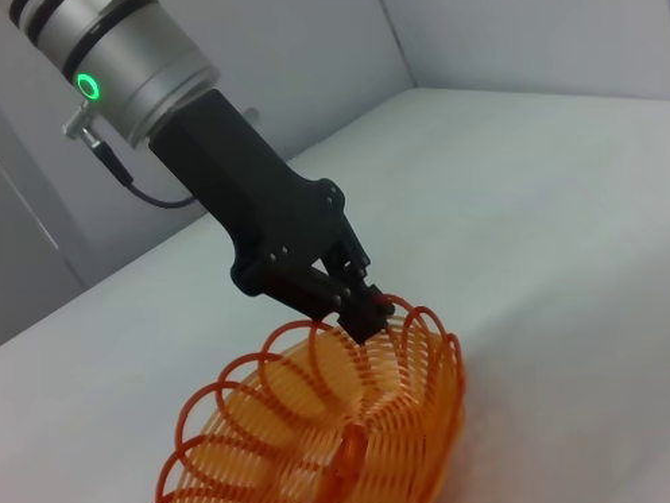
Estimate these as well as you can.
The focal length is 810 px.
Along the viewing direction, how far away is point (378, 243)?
It's roughly 23 inches from the lens.

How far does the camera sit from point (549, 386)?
Approximately 15 inches.

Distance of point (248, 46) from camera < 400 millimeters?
No.

